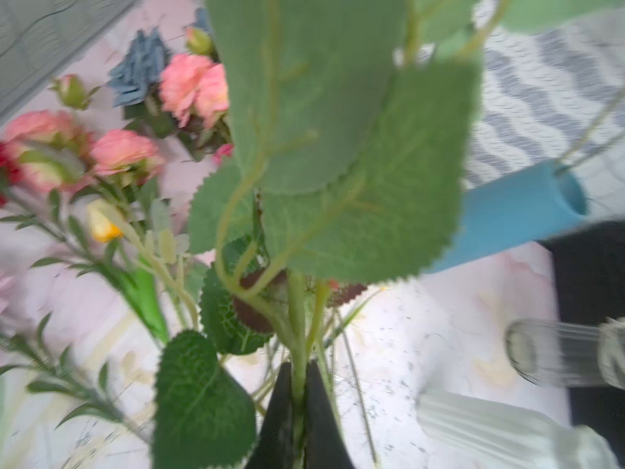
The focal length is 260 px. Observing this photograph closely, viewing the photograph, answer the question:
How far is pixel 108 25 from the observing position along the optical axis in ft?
1.16

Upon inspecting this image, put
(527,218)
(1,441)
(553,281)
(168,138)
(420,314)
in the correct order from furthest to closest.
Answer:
(553,281), (420,314), (168,138), (527,218), (1,441)

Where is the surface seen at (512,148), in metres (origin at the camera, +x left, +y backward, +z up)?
(-0.376, -0.515, 0.153)

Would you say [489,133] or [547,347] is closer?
[547,347]

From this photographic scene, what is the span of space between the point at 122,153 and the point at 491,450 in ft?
1.57

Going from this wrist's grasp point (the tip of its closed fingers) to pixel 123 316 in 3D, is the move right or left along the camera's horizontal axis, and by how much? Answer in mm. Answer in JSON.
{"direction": "left", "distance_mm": 193}

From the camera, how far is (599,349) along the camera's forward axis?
15.78 inches

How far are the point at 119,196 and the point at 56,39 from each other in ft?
0.89

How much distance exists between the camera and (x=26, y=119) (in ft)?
0.70

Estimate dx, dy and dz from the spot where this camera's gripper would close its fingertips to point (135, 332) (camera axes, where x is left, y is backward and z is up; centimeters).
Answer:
(18.0, -17.1, -4.8)

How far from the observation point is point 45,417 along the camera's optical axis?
0.22 m

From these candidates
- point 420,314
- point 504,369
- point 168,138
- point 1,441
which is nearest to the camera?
point 1,441

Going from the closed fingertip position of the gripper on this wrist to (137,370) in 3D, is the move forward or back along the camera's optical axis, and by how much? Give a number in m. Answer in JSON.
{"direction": "forward", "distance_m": 0.163}

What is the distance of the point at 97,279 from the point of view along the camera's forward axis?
265 mm

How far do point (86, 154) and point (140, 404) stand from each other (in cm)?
24.5

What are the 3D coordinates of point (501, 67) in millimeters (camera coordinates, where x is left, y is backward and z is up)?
(-288, -412, 240)

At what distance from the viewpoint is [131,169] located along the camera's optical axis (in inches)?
10.77

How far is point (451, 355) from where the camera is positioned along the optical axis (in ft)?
1.45

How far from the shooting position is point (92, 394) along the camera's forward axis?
0.774 feet

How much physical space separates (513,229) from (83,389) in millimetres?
471

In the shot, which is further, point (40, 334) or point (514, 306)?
point (514, 306)

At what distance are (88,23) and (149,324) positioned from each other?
43.6cm

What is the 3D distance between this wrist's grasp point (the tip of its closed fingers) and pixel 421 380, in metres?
0.38

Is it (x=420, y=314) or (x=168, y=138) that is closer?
(x=168, y=138)

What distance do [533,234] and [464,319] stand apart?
215 millimetres

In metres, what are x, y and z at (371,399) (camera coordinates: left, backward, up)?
(-0.078, -0.361, -0.205)

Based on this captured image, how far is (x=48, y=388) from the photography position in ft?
0.72
